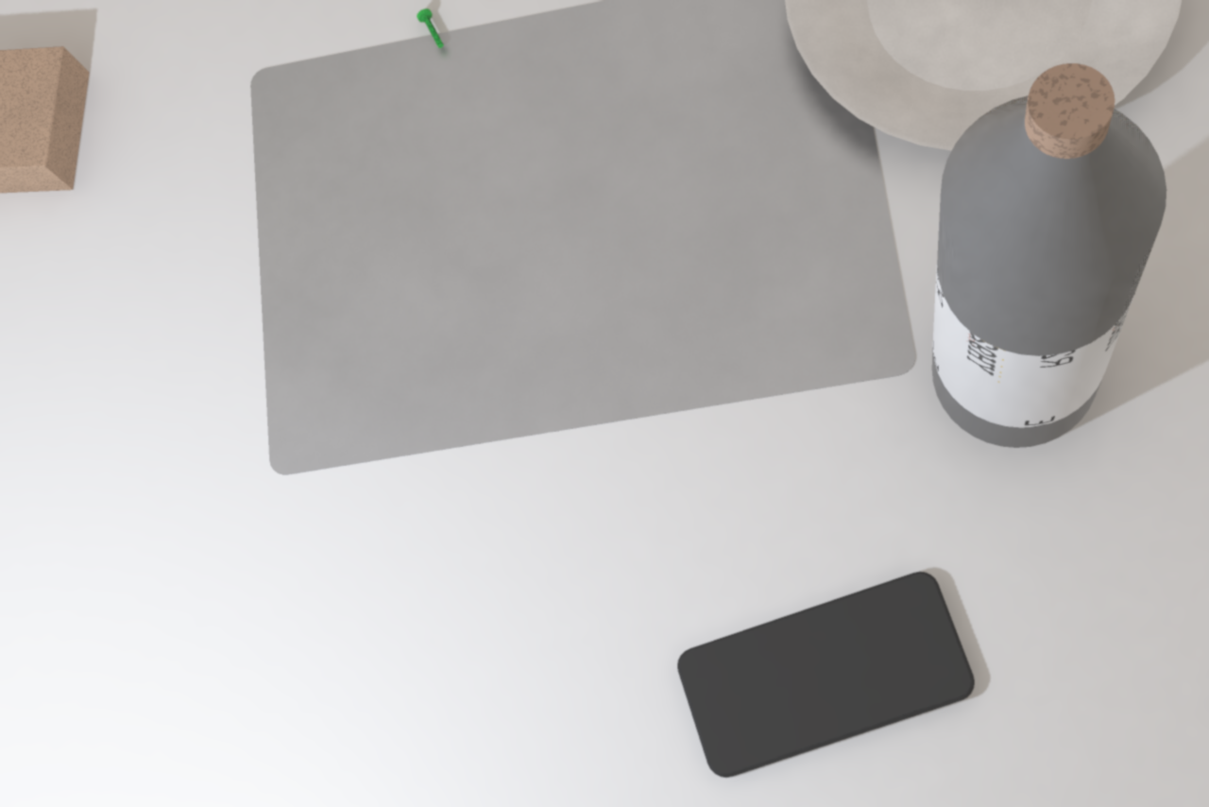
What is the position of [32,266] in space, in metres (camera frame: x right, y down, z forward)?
(-0.354, -0.084, 0.993)

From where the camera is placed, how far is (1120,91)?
87.4 centimetres

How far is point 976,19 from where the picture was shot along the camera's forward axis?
92.2 cm

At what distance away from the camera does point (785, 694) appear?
2.718 feet

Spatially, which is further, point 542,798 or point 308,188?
point 308,188

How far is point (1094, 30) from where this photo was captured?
2.969 feet

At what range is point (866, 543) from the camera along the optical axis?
0.85 metres

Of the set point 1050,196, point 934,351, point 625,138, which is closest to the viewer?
point 1050,196

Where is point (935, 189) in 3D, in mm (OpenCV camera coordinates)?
(186, -120, 902)

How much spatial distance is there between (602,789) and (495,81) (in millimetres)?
423

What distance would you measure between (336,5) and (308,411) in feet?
0.87

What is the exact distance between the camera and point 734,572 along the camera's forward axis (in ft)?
2.82

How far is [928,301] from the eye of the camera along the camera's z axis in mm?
884

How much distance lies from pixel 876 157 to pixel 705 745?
1.126 feet

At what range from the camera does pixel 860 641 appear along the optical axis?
829mm

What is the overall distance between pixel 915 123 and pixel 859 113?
3.2cm

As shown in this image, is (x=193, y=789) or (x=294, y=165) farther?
(x=294, y=165)
